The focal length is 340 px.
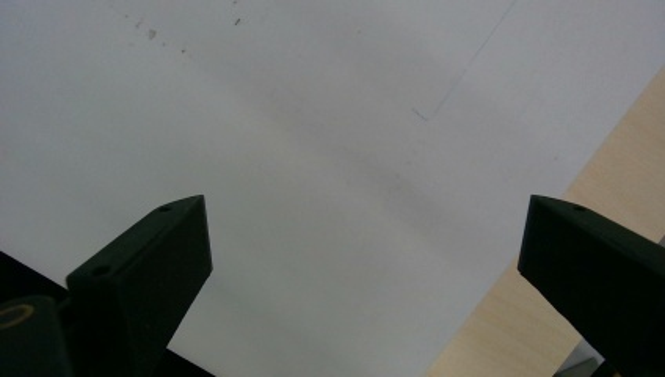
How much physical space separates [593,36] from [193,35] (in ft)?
0.99

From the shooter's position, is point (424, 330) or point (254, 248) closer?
point (254, 248)

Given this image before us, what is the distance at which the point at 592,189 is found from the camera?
286 millimetres

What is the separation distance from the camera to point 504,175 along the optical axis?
27.0cm

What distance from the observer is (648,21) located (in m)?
0.27

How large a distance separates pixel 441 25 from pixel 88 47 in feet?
0.82

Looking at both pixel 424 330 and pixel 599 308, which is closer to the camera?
pixel 599 308

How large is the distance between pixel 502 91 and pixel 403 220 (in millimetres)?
125

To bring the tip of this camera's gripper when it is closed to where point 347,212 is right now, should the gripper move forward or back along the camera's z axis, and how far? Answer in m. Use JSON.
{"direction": "forward", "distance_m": 0.148}

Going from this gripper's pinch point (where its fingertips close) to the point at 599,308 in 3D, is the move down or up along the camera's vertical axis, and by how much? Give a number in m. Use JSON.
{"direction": "down", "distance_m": 0.017}

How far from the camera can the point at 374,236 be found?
0.868 feet

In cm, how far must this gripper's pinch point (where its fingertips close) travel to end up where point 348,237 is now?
15.3

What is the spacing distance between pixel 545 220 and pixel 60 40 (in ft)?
0.98

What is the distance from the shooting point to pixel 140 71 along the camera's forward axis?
23.5 centimetres

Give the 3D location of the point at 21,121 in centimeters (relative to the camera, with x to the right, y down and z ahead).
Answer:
(-21.2, -4.6, 23.2)

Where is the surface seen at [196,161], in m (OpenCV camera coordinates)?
(-0.097, -0.021, 0.246)

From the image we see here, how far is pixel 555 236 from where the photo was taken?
0.275 ft

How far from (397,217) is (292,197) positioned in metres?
0.08

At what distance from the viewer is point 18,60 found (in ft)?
0.75

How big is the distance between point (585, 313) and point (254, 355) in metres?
0.25

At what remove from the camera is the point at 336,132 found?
25.3 cm

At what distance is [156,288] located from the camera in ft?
0.23

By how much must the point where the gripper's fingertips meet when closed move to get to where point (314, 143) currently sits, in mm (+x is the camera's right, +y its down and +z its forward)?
(-21, -42, 140)

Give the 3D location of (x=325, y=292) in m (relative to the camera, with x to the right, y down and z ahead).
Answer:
(-0.004, 0.081, 0.266)

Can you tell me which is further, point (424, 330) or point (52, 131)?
point (424, 330)
